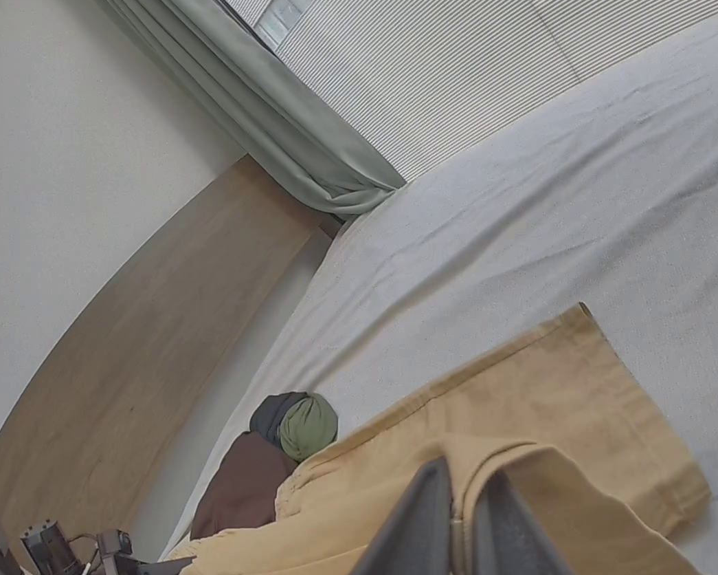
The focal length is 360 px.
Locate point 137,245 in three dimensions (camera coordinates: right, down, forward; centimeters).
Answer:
(-68.6, -11.8, 105.6)

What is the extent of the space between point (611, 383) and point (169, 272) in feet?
3.69

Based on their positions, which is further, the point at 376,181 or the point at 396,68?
the point at 376,181

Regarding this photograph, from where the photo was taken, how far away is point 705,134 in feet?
0.96

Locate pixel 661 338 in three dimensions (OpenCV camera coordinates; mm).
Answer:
(245, 46, 223)

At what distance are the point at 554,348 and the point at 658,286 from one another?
0.388ft

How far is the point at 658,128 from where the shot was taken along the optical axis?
376 mm

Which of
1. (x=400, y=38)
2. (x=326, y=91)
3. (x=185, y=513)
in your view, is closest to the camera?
(x=185, y=513)

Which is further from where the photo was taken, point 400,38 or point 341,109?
point 341,109

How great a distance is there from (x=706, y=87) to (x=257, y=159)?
132.3cm

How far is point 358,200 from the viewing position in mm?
1307

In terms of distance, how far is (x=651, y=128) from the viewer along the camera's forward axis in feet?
1.27

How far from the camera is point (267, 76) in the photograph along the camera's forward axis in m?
1.10

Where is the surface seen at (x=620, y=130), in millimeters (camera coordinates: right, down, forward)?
(419, -265, 450)

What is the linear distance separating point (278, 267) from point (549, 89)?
1.07 m

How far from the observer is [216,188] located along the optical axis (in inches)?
47.93

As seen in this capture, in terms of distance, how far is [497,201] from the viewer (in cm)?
61.8

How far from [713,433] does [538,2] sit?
1.12 m

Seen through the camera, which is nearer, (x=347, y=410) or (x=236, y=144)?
(x=347, y=410)

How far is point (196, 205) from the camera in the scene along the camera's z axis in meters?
1.16

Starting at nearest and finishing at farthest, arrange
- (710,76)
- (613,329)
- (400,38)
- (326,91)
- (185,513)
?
(613,329)
(710,76)
(185,513)
(400,38)
(326,91)

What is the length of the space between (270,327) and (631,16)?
4.868 ft

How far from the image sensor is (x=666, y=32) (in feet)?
1.99
